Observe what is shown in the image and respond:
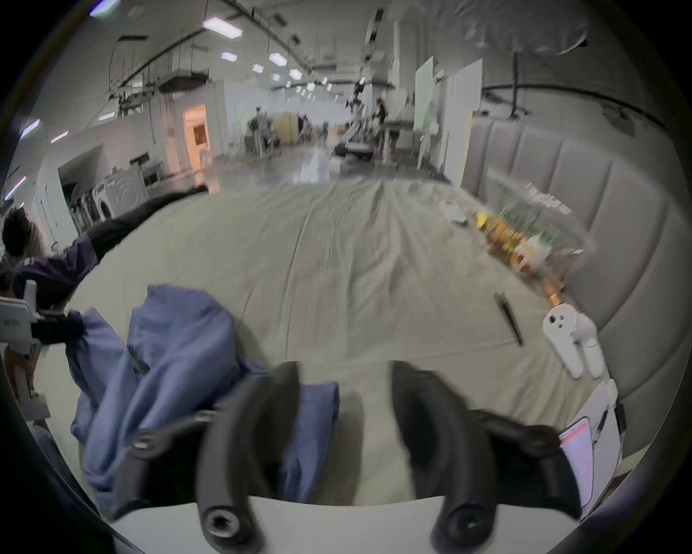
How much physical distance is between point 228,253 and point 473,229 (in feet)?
1.99

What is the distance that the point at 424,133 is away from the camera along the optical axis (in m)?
3.00

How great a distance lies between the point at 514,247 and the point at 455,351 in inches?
10.35

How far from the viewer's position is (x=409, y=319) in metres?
0.28

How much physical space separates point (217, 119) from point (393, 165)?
19.080ft

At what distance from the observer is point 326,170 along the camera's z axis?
295.8 centimetres

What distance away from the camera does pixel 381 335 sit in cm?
25.8

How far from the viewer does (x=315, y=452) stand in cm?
12.8

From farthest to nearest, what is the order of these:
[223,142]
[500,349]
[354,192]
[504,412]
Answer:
[223,142] > [354,192] > [500,349] > [504,412]

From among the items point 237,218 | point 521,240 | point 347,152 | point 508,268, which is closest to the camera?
point 521,240

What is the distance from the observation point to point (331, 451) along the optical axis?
155mm

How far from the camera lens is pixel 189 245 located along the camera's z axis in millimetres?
434

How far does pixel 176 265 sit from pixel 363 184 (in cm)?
67.7

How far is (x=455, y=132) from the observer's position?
2130 millimetres

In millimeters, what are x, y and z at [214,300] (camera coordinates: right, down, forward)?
(-209, 36, 280)

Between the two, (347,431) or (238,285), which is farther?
(238,285)

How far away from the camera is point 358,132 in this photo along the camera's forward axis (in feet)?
10.34

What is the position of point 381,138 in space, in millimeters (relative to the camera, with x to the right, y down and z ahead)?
(690, -2735, 3410)

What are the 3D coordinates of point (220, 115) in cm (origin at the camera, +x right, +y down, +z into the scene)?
(-391.6, -502.3, 423.6)

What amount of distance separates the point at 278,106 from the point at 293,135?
1.12 metres

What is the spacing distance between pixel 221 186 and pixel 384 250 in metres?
3.63

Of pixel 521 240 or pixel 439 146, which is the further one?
pixel 439 146
